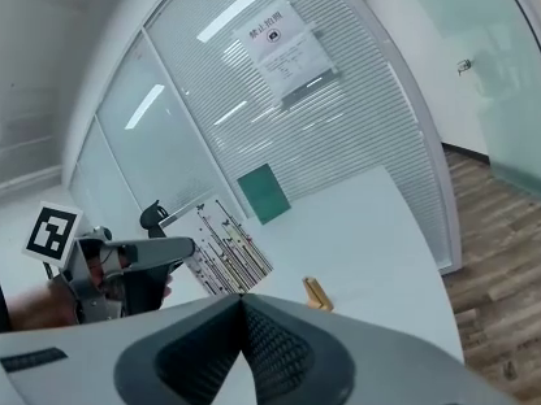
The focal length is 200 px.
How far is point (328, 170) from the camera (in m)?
0.953
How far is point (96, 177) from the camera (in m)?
2.145
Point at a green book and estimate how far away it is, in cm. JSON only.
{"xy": [267, 199], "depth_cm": 93.6}
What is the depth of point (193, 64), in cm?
107.1
